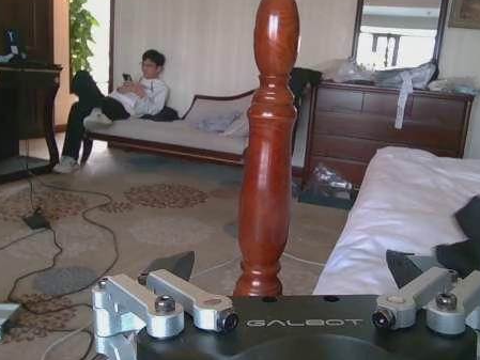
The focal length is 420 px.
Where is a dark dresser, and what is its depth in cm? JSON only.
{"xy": [351, 116], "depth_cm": 322.2}
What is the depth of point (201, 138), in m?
3.295
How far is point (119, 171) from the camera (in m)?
3.416
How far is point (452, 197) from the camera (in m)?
1.078
